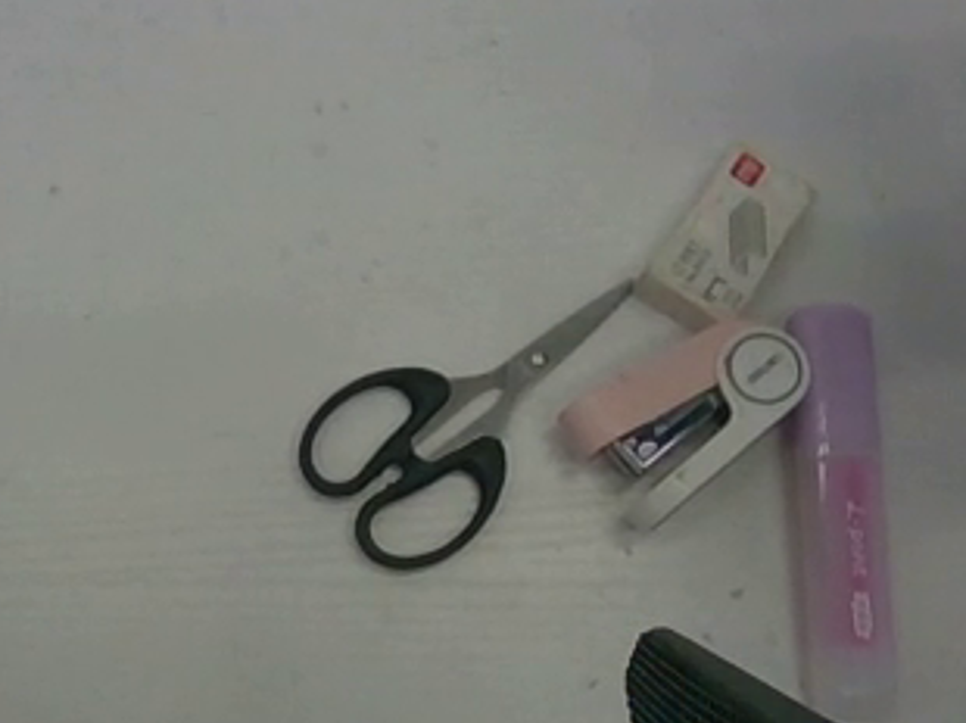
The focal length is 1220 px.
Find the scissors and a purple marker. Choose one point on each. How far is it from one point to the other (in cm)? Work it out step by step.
Scissors: at (409, 437), depth ≈ 35.9 cm
Purple marker: at (836, 500), depth ≈ 34.1 cm
Offset across the image ≈ 12.1 cm
Depth offset = 35.9 - 34.1 = 1.8 cm
Distance = sqrt(offset across the image^2 + depth offset^2) = sqrt(12.1^2 + 1.8^2) = 12.2 cm
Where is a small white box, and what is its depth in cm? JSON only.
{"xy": [730, 235], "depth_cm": 35.7}
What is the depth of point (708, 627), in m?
0.350
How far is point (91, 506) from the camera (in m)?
0.361
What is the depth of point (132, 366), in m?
0.369
